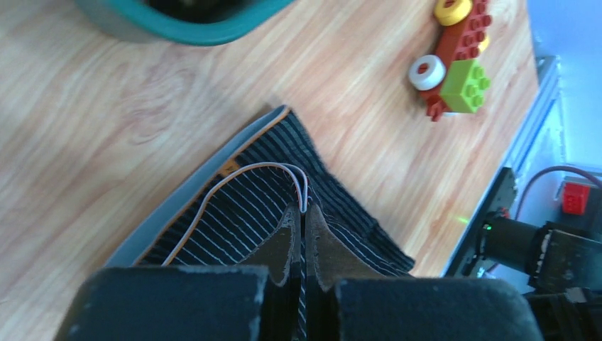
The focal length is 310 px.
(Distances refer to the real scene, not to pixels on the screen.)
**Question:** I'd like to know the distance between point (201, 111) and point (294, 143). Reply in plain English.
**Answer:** Going straight from point (201, 111) to point (294, 143) covers 6.2 centimetres.

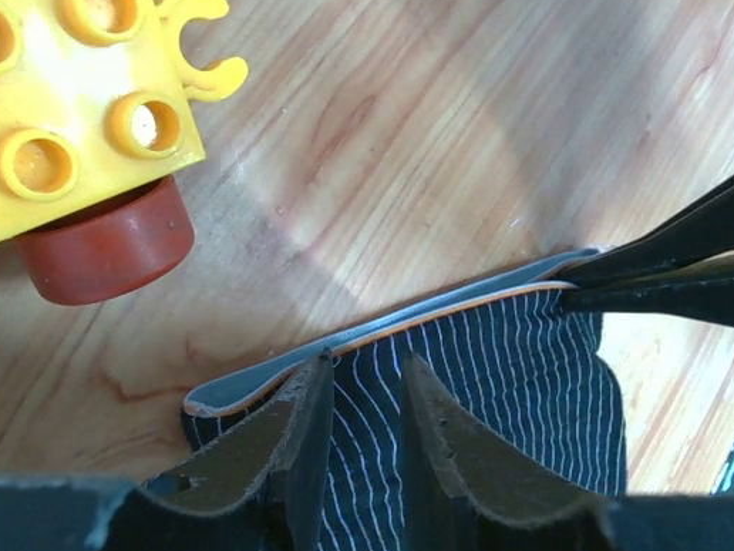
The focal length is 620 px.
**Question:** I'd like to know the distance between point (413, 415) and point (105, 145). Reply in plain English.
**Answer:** Going straight from point (413, 415) to point (105, 145) covers 6.5 centimetres.

